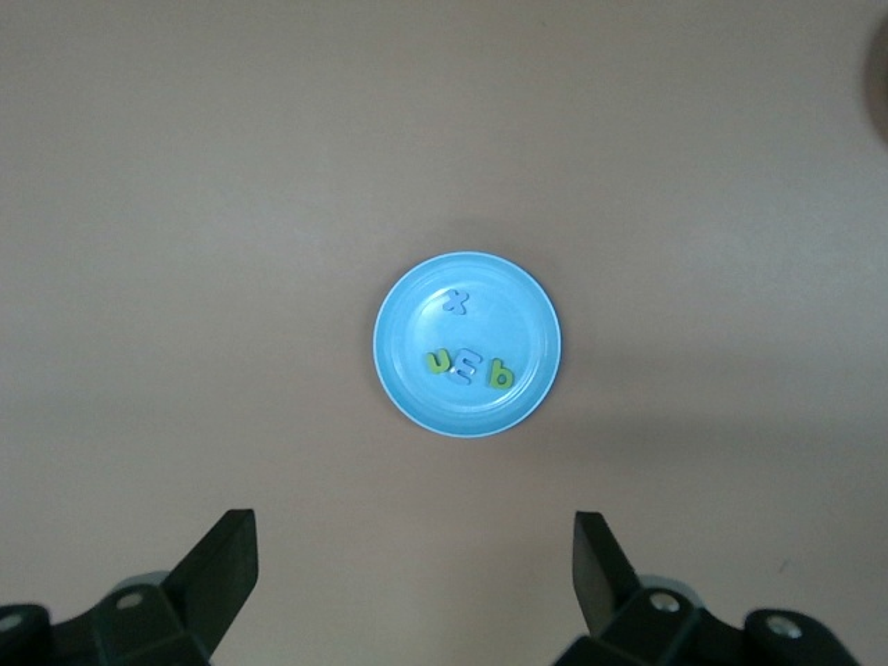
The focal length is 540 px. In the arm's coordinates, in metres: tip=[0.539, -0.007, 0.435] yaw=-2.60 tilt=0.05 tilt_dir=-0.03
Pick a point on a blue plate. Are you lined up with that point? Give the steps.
Blue plate: pixel (525, 310)
Spot straight below the gripper: (455, 370)
Gap right in the picture ≈ 0.077 m
Gap up in the picture ≈ 0.066 m
Picture right, in the arm's axes = (cos(yaw), sin(yaw)) = (cos(-2.60), sin(-2.60)) = (-0.857, -0.516)
Picture up, in the arm's axes = (-sin(yaw), cos(yaw)) = (0.516, -0.857)
Move = gap right × picture right + gap up × picture up = 0.077 × (-0.857, -0.516) + 0.066 × (0.516, -0.857) = (-0.032, -0.096) m
Goal = tip + move = (0.539, -0.007) + (-0.032, -0.096) = (0.507, -0.103) m
Distance to move = √((-0.032)² + (-0.096)²) = 0.101 m
Lined up (within 0.02 m)? 0.101 ≥ 0.02, so no
